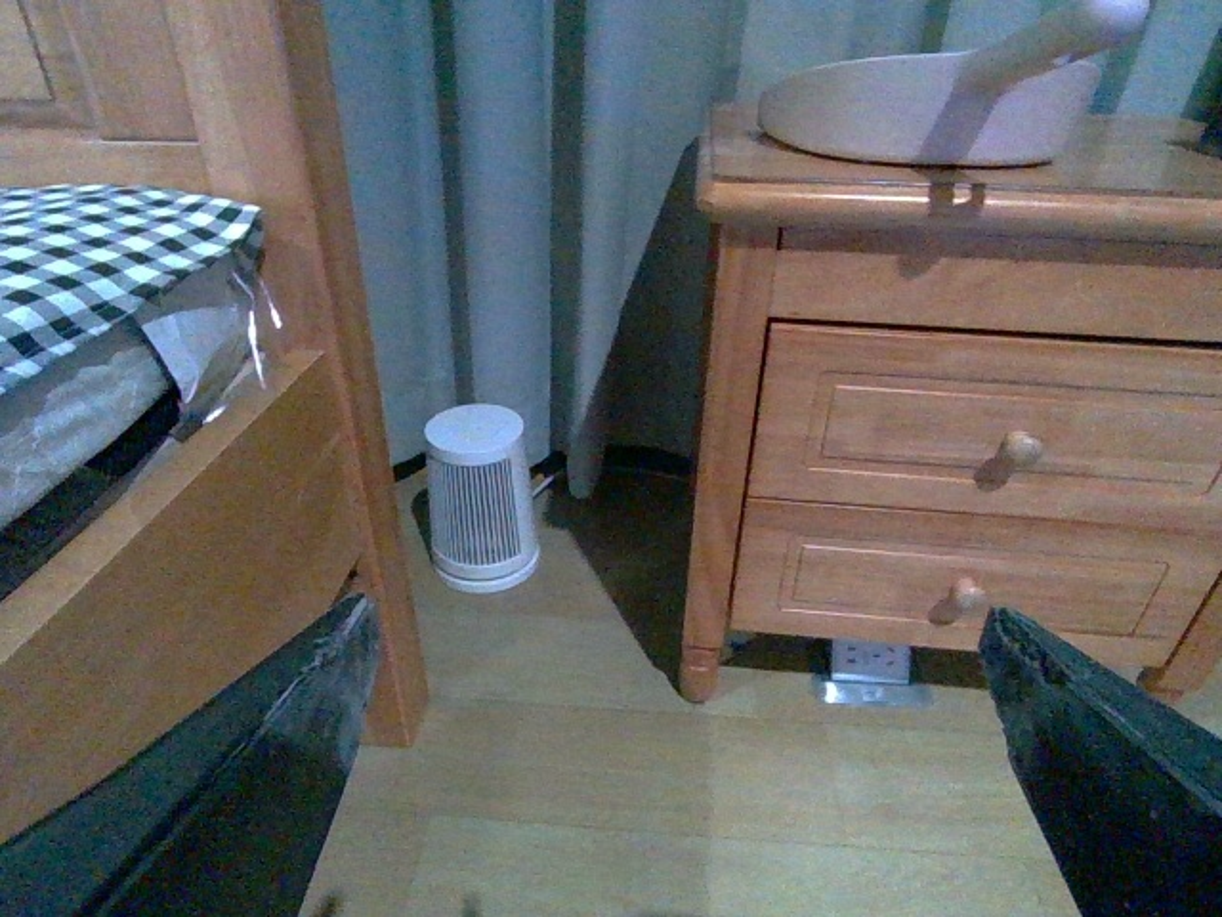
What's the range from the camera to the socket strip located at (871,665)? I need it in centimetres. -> 78.3 cm
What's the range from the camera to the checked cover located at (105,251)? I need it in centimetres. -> 34.5 cm
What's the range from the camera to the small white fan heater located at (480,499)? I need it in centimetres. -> 84.5 cm
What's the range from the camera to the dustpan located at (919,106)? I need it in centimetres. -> 48.6 cm
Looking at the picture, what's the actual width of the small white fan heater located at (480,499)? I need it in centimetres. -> 11.8 cm
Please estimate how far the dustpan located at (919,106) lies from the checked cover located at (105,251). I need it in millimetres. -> 471 mm
